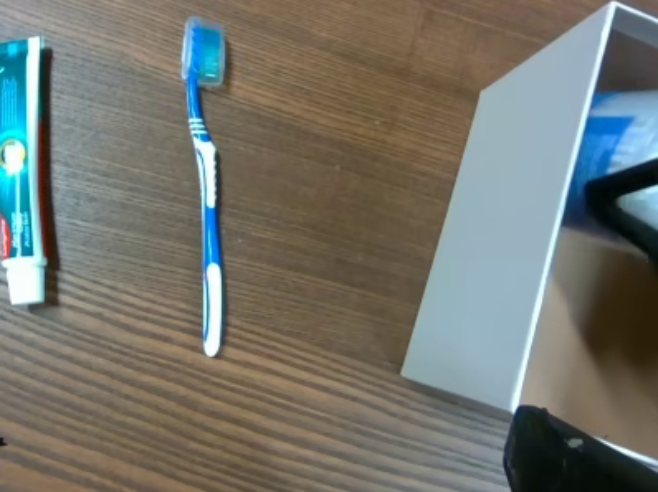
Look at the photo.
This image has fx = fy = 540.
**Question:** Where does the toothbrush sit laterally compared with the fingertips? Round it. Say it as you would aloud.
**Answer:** Two centimetres left.

